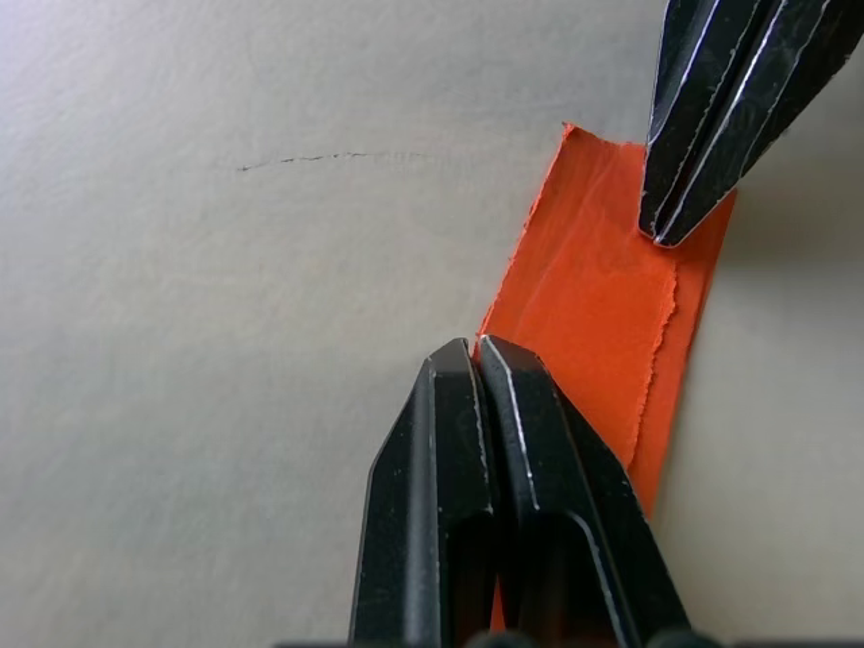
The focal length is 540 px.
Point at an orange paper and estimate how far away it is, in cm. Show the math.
Location: (601, 303)
Edge pixels: (500, 290), (692, 340)
Size in the image = sqrt((692 - 500)^2 + (340 - 290)^2) = 198 px
Actual size ≈ 3.9 cm
Distance from the camera = focal length * actual size / size in the image = 540 * 3.9 / 198 = 10.6 cm
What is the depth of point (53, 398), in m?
0.11
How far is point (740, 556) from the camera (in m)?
0.09
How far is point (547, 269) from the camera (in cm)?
11.3
